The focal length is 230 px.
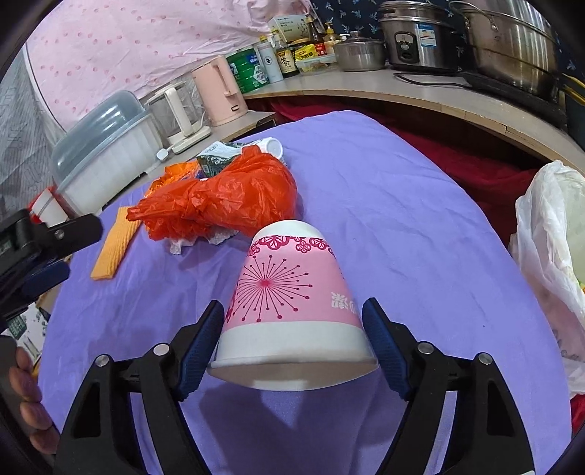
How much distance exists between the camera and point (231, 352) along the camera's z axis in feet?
0.258

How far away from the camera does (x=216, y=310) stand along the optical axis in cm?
10.0

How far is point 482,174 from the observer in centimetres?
29.1

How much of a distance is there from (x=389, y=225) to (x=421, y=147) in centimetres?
34.9

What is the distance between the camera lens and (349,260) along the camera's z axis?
161 mm

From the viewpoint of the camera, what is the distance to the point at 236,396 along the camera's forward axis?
114mm

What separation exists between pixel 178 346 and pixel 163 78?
95.4cm

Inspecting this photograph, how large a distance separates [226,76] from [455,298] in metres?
0.776

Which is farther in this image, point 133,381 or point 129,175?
point 129,175

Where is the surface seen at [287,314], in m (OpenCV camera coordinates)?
(-0.002, 0.027, 0.087)

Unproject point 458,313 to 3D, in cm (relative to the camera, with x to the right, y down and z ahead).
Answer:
(10.5, 4.3, 11.2)

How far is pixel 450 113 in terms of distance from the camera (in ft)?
0.812

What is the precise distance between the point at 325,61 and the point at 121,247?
834 mm

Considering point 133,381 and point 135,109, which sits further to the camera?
point 135,109

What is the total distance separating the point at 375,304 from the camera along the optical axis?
99 millimetres

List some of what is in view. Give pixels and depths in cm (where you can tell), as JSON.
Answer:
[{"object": "red bag", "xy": [223, 197], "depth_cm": 15.7}, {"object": "white plastic bag", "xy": [552, 256]}, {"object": "small white cup", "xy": [272, 146], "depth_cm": 23.4}, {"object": "pink paper cup", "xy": [289, 296], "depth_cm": 9.4}]

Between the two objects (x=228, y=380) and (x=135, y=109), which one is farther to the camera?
(x=135, y=109)

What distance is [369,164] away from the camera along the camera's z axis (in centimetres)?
23.6
